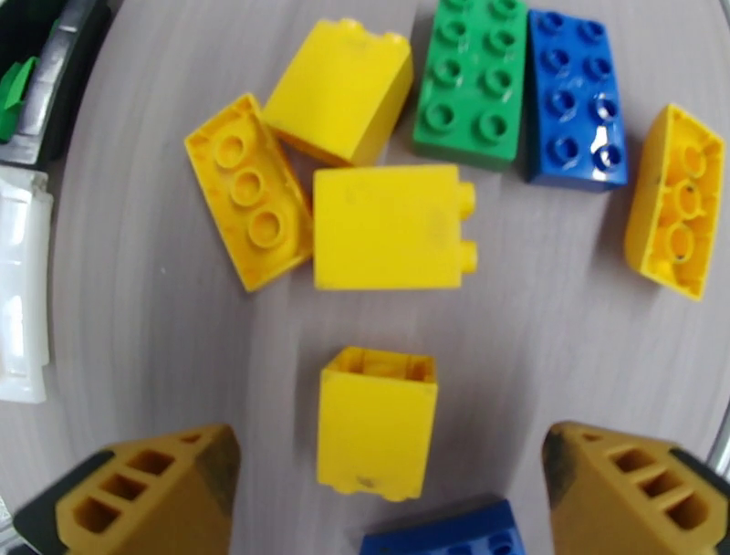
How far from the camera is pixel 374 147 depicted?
11.7 centimetres

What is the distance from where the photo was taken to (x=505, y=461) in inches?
5.00

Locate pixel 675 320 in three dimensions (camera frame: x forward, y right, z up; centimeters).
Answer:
(11.7, 11.9, -2.2)

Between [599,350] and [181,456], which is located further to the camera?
[599,350]

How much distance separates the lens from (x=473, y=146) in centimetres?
10.7

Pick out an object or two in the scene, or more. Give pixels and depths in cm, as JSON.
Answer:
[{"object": "green brick", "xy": [473, 82], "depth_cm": 10.5}, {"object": "yellow brick", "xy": [377, 419], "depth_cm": 10.0}, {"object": "blue brick", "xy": [570, 97], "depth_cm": 10.0}]

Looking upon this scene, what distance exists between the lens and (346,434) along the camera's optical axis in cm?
10.1

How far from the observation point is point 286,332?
0.136 meters

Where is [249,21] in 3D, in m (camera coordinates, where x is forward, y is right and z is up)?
(0.134, -0.058, 0.108)

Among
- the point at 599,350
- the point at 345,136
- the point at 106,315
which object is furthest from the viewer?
the point at 106,315

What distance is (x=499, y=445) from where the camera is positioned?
0.418 ft

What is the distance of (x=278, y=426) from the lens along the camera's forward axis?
13.7 cm

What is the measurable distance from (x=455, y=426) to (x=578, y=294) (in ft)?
0.213

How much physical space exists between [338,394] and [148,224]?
11.3 centimetres

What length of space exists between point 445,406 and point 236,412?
0.083 metres

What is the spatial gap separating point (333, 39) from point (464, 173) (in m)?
0.062

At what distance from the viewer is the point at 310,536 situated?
13.8 cm
